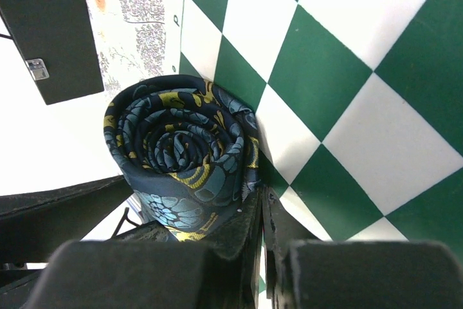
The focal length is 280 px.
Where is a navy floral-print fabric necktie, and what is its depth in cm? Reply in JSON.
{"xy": [181, 129], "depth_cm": 16.0}
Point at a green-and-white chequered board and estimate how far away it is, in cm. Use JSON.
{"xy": [385, 84], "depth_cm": 8.5}
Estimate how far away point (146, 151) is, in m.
0.149
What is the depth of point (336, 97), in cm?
10.1
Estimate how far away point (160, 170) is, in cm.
14.8
